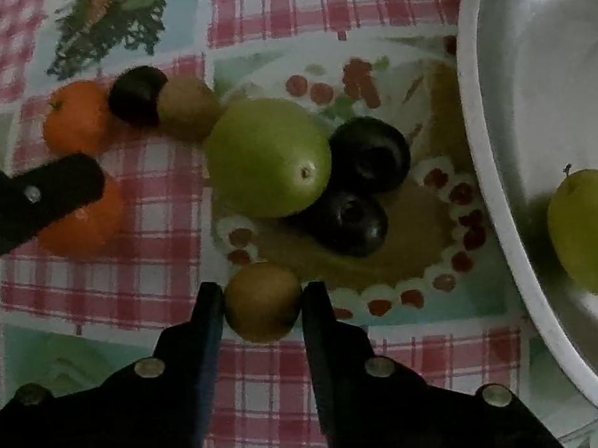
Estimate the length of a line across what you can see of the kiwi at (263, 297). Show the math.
Physical size ≈ 2.5 cm
Edge pixels: (263, 262), (263, 342)
Size in pixels = 342 - 262 = 80 px
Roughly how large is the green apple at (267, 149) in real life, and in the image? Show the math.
Physical size ≈ 3.6 cm
Edge pixels: (267, 98), (267, 217)
Size in pixels = 217 - 98 = 119 px
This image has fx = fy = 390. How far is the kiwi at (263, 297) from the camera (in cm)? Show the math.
Distance from the camera = focal length · physical size / size in pixels = 390 · 2.5 / 80 = 12.2 cm
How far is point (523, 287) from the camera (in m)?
0.090
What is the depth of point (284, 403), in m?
0.131
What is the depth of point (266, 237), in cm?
14.7
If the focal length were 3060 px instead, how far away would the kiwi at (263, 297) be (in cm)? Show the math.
Distance from the camera = focal length · physical size / size in pixels = 3060 · 2.5 / 80 = 95.6 cm
